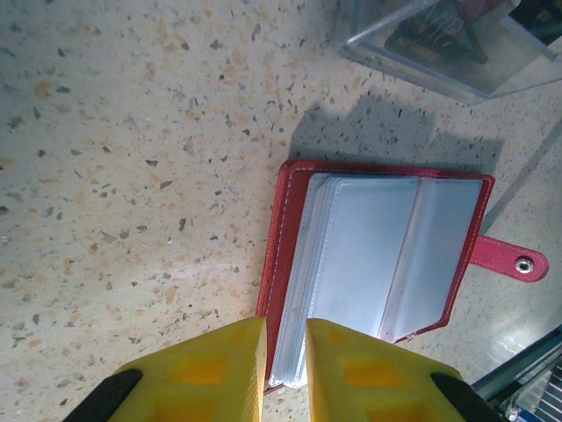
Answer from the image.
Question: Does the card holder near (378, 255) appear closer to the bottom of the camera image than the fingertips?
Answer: No.

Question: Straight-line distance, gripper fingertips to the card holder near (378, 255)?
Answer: 0.074 metres.

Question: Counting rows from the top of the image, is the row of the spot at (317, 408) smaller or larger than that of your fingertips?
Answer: Larger.

